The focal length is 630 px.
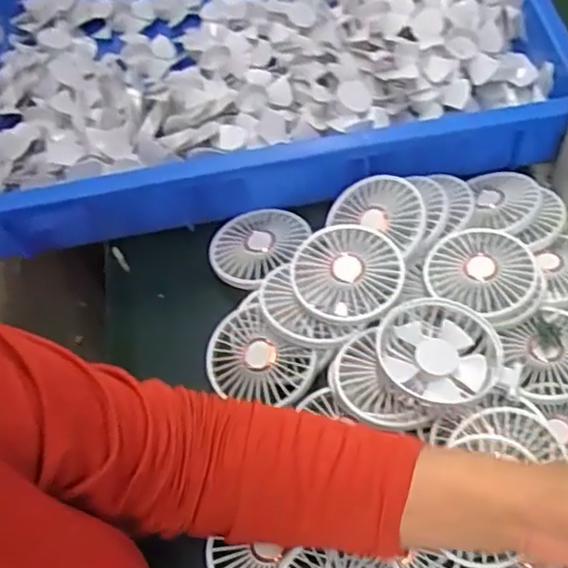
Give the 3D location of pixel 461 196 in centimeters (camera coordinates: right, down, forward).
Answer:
(16.1, -7.7, 56.7)

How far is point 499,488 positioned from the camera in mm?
305

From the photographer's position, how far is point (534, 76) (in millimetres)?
595

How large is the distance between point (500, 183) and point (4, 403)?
449 mm

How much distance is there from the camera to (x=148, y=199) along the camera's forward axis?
0.57m

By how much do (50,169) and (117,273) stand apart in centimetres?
10.3

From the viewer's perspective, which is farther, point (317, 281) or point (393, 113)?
point (393, 113)

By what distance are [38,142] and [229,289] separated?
9.14 inches

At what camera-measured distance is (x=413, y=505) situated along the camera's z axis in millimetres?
326

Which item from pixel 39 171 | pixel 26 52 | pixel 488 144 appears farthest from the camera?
pixel 26 52

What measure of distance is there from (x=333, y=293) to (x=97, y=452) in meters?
0.24

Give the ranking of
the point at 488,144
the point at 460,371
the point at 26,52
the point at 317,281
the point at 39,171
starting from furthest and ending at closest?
the point at 26,52 > the point at 39,171 > the point at 488,144 > the point at 317,281 > the point at 460,371

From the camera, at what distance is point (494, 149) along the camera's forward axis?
0.56 meters

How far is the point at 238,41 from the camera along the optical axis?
0.72m

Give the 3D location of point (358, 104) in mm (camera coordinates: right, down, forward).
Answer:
(69, -153, 579)

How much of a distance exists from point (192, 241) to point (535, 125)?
0.32m

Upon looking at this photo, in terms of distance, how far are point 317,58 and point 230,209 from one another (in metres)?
0.17

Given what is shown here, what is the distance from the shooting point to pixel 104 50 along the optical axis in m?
0.76

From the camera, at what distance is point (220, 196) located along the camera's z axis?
1.906ft

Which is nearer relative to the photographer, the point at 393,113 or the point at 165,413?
the point at 165,413

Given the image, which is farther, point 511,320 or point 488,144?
point 488,144

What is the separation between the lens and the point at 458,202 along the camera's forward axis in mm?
560

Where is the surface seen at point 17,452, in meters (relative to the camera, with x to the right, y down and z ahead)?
(-0.110, 0.072, 0.275)
